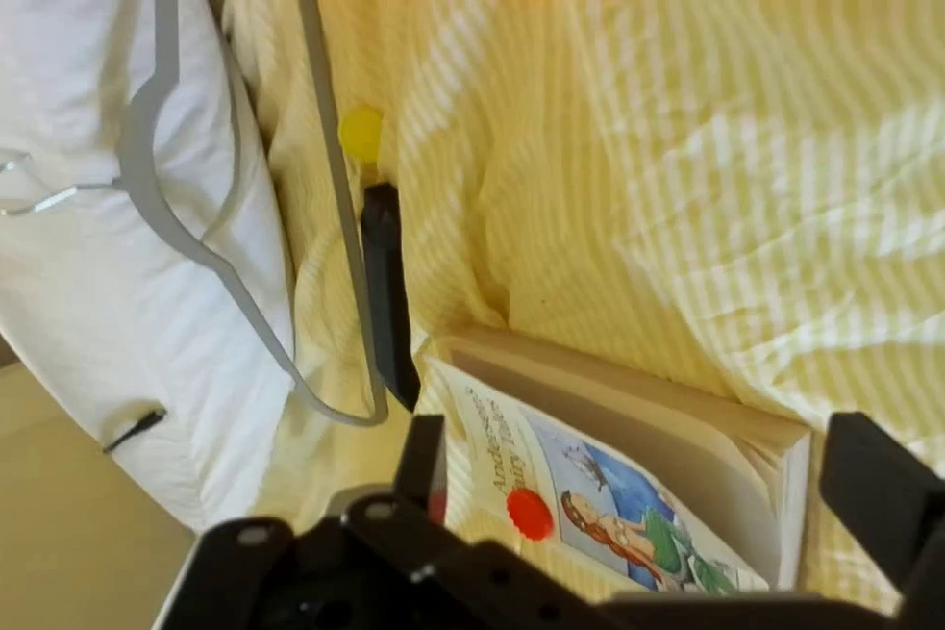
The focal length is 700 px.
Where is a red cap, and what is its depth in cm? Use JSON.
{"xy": [526, 508], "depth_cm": 40.8}
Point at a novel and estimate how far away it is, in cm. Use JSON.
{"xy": [633, 469], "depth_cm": 31.0}
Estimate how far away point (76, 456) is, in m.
1.452
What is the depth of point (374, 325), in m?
0.487
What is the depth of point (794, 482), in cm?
27.7
